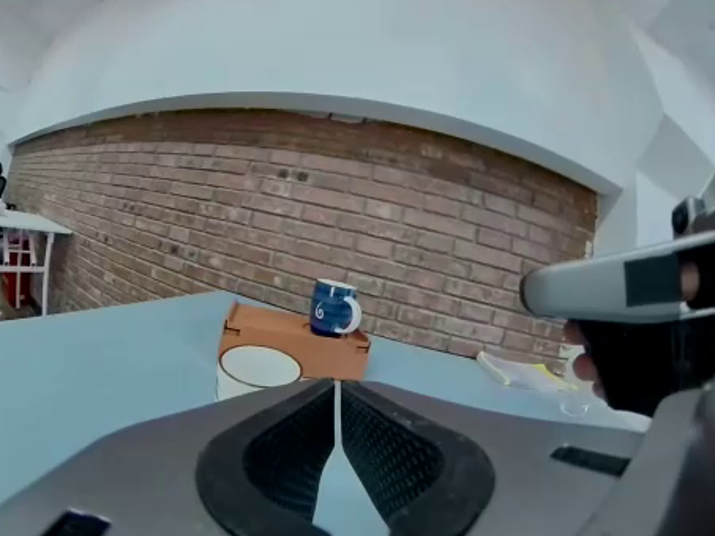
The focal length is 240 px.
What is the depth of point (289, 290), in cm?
74.9
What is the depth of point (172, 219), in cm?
82.8
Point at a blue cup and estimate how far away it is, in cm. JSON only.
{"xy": [335, 311], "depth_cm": 37.6}
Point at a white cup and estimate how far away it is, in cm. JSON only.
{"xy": [259, 369], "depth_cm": 20.1}
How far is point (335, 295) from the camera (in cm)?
37.5
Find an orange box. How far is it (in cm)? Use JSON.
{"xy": [295, 341], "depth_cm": 35.2}
